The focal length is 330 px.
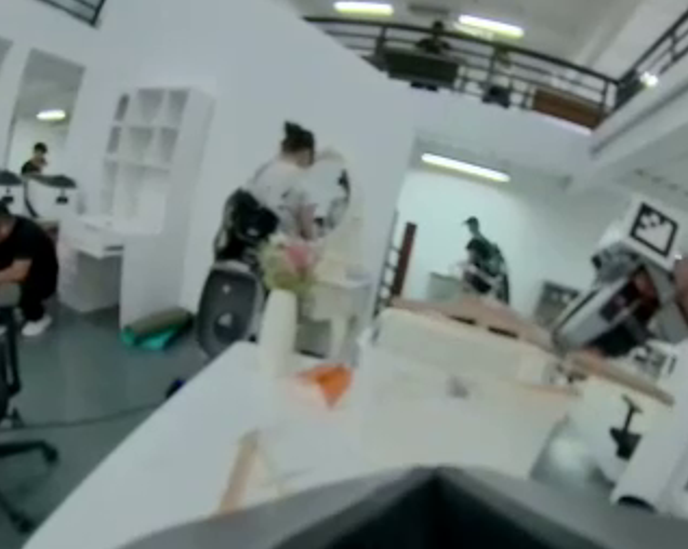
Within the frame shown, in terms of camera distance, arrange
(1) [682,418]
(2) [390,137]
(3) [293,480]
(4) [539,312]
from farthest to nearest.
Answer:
(4) [539,312], (2) [390,137], (1) [682,418], (3) [293,480]

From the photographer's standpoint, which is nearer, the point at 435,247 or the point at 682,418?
the point at 682,418

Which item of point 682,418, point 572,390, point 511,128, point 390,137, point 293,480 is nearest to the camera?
point 572,390

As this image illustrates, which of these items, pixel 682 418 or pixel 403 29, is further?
pixel 403 29

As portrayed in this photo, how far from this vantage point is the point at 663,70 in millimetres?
1831

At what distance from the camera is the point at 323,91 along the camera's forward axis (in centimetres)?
229.2

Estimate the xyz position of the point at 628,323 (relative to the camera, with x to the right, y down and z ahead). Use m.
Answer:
(0.303, 0.048, 0.262)

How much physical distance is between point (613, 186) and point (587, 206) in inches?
40.75

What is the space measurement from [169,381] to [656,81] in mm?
3868

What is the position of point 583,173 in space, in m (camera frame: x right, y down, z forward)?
(2.625, -1.235, 2.999)

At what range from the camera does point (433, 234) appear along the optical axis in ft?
14.987

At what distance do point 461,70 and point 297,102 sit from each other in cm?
250.8

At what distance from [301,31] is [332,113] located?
30.03 inches

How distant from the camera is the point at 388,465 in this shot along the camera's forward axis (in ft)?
1.625

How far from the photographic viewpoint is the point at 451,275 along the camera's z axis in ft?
14.519

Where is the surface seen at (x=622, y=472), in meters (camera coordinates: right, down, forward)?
(1.593, 1.187, 1.258)

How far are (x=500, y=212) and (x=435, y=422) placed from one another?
4.477m

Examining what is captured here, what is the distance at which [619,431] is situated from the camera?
144.1cm

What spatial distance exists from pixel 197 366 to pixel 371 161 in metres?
1.818

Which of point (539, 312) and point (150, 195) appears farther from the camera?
point (539, 312)

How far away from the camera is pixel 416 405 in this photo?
459 mm

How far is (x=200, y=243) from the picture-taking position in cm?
272.5

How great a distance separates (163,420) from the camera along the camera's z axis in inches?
20.94
